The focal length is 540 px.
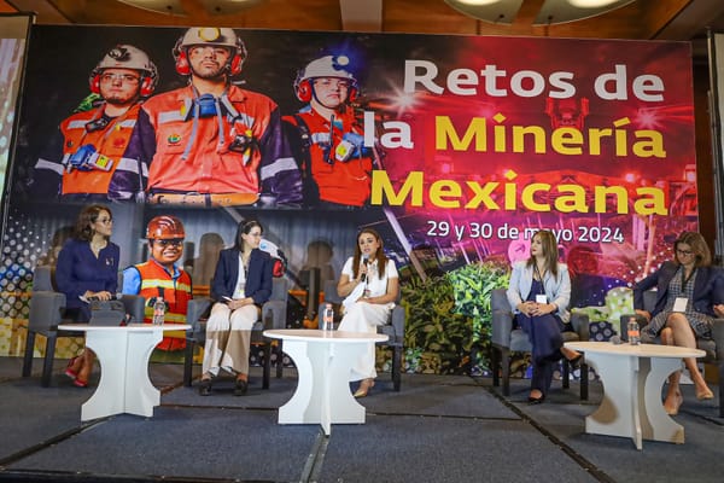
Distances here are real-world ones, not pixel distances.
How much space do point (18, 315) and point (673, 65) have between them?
265 inches

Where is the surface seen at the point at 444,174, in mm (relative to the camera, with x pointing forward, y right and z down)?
(5238, 797, -646)

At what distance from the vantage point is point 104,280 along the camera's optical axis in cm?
415

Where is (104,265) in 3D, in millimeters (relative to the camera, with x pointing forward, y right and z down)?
(4199, -1992, 182)

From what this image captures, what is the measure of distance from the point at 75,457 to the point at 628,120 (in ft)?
17.3

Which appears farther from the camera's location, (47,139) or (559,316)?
(47,139)

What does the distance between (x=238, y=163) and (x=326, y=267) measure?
1326 millimetres

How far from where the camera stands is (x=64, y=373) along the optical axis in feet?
14.3

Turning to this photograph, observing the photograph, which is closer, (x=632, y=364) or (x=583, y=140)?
(x=632, y=364)

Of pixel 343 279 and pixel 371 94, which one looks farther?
pixel 371 94

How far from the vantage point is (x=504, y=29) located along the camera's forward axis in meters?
5.98

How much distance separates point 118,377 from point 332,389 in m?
1.18

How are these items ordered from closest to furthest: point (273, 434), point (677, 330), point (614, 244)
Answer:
point (273, 434) < point (677, 330) < point (614, 244)

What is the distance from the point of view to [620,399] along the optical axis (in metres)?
2.79

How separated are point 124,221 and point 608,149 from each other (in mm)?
4709

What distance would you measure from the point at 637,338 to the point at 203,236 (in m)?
3.80

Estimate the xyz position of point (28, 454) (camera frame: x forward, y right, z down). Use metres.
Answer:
(2.17, -1.33, 0.85)

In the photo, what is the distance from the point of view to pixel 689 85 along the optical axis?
529 centimetres

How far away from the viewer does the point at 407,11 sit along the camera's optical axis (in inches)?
235

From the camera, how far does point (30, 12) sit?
5312mm

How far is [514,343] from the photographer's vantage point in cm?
390

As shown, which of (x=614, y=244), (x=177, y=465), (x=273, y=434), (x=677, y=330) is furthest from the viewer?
(x=614, y=244)

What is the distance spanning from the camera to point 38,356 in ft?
16.9
